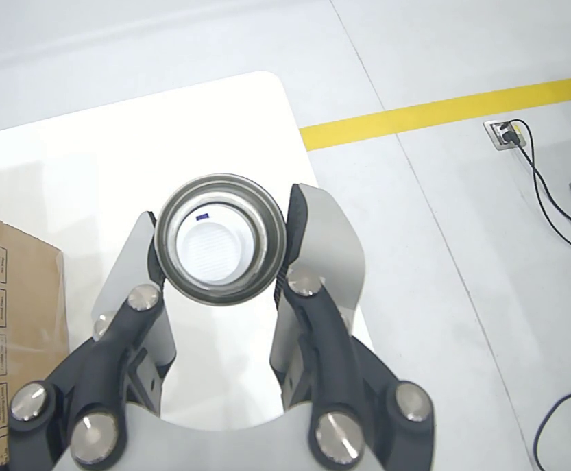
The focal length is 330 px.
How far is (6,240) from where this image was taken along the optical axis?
0.852 feet

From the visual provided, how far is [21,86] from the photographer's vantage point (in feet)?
3.649

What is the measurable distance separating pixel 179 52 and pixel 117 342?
4.648 feet

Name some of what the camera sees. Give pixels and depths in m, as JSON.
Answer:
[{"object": "round metal can", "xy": [216, 257], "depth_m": 0.101}]

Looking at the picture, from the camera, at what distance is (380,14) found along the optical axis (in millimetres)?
1360

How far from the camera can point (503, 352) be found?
3.191 ft

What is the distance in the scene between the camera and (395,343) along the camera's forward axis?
950 mm

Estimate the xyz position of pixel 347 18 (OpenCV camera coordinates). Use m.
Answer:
(0.267, -0.888, 1.338)

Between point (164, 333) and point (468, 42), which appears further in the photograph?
point (468, 42)

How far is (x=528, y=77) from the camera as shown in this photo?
1319 mm

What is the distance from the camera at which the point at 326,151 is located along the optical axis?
1114 mm

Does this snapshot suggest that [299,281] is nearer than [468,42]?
Yes

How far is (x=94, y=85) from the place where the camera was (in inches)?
44.80

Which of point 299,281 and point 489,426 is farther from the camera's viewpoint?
point 489,426

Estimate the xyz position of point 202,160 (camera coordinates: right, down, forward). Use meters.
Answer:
(-0.109, -0.088, 0.410)

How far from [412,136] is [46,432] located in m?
1.252

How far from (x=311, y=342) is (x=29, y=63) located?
5.501ft

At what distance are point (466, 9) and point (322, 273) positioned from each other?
181.4 cm
